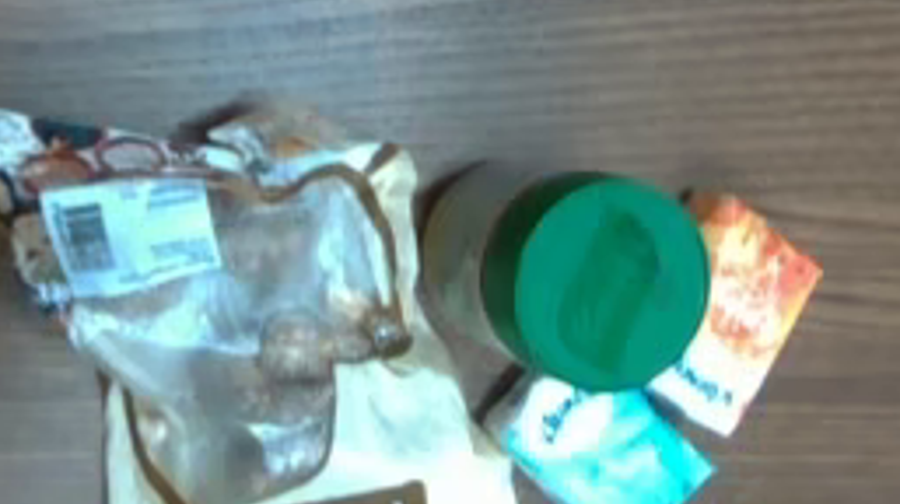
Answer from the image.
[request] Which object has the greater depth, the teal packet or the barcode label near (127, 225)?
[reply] the teal packet
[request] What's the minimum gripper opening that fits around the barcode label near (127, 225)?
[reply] 4.7 centimetres
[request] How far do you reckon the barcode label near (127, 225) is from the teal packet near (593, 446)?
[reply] 18.5 centimetres
